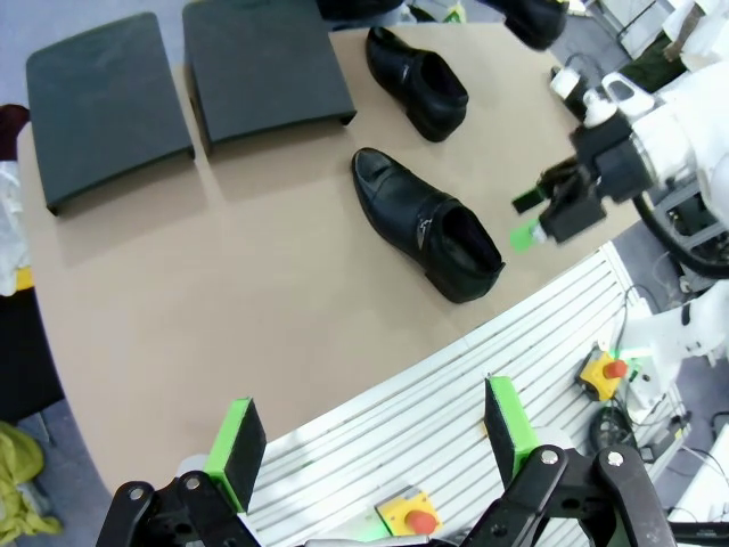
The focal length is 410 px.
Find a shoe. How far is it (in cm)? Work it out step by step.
Position in the image: (418, 219)
Opposite edges: (397, 248), (447, 195)
Size in the image = sqrt((447 - 397)**2 + (248 - 195)**2) = 73 px
Physical size ~ 10.0 cm
Distance from the camera = focal length * physical size / size in the image = 410 * 10.0 / 73 = 56.2 cm
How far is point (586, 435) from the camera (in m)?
0.750
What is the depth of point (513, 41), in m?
0.859
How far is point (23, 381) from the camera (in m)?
0.734
